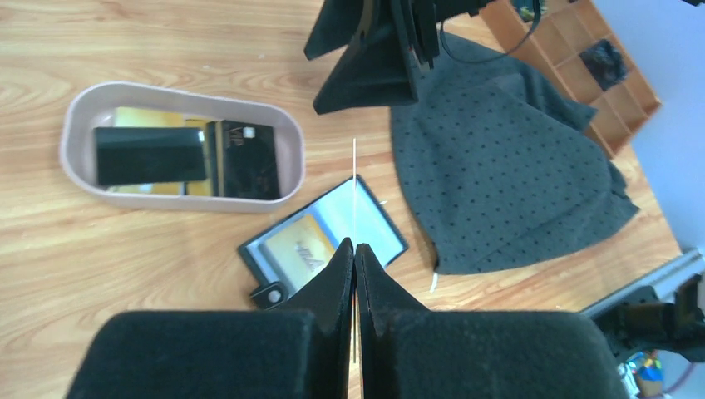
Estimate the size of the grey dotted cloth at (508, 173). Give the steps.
Actual size ≈ 29.9 cm
Edge pixels: (461, 63), (545, 259)
Apparent size = √((545 - 461)² + (259 - 63)²) = 213 px
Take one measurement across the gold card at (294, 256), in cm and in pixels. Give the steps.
Actual size ≈ 5.7 cm
Edge pixels: (277, 267), (326, 236)
Apparent size = √((326 - 277)² + (267 - 236)²) = 58 px
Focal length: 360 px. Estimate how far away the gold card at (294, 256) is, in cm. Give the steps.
Distance from the camera = focal length · actual size / apparent size = 360 · 5.7 / 58 = 35.4 cm
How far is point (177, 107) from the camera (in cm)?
33.1
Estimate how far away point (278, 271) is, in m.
0.340
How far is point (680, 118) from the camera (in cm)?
67.6
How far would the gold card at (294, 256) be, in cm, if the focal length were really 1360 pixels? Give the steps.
Distance from the camera = focal length · actual size / apparent size = 1360 · 5.7 / 58 = 133.7 cm
